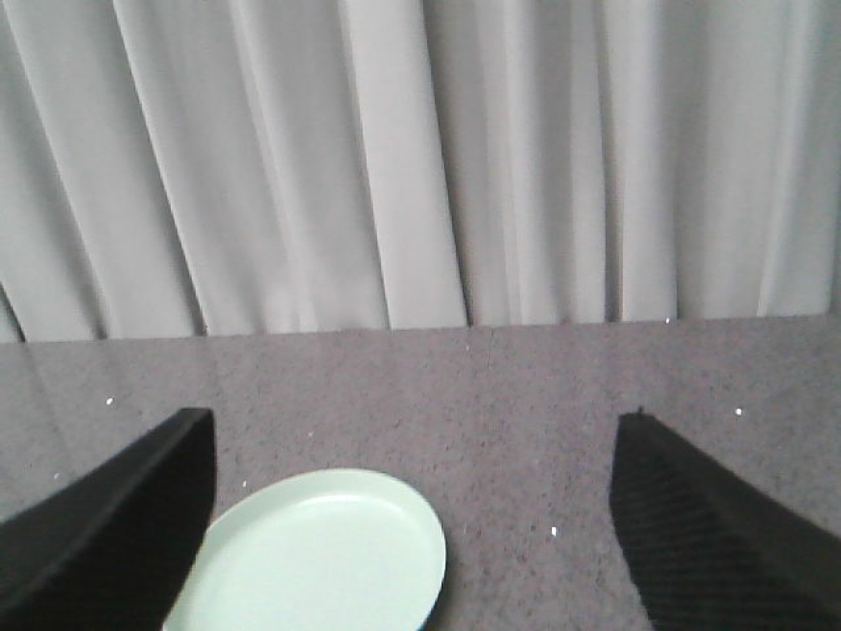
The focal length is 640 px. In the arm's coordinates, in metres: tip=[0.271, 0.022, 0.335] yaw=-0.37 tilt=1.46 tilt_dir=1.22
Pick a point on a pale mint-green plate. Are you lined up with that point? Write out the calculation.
Pale mint-green plate: pixel (331, 548)
Spot straight below the gripper: below the picture
Error right in the picture ≈ -0.096 m
Error up in the picture ≈ 0.242 m
Picture right, in the arm's axes = (cos(yaw), sin(yaw)) = (cos(-0.37), sin(-0.37)) = (0.932, -0.362)
Picture up, in the arm's axes = (-sin(yaw), cos(yaw)) = (0.362, 0.932)
Move = error right × picture right + error up × picture up = -0.096 × (0.932, -0.362) + 0.242 × (0.362, 0.932) = (-0.002, 0.260) m
New position = tip + move = (0.271, 0.022) + (-0.002, 0.260) = (0.269, 0.282) m
Distance to move = √((-0.002)² + 0.260²) = 0.260 m
Lined up (within 0.02 m)? 0.260 ≥ 0.02, so no
